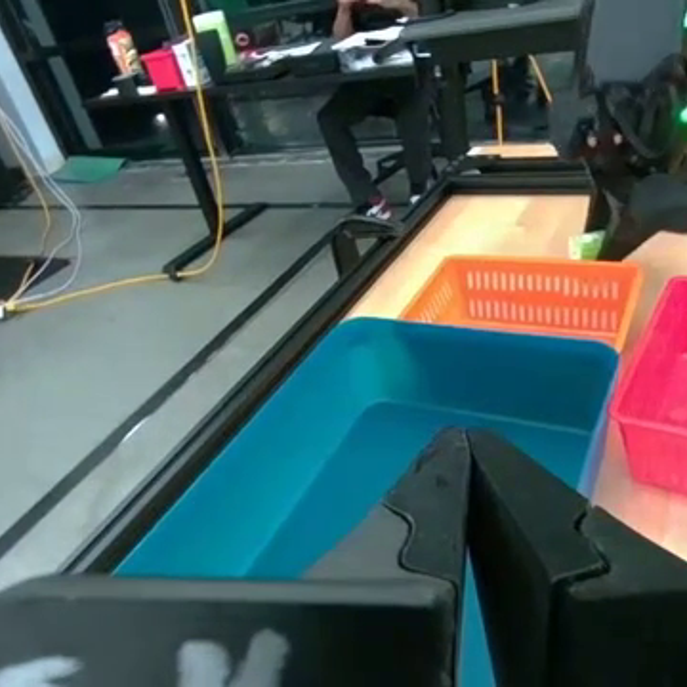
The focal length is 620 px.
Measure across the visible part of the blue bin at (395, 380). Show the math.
Physical size ≈ 24.0 cm
Edges: (193, 485), (616, 366)
Size in pixels = √((616 − 193)² + (485 − 366)²) = 439 px
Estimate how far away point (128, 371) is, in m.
2.22
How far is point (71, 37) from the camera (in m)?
4.02
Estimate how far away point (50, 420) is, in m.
2.05
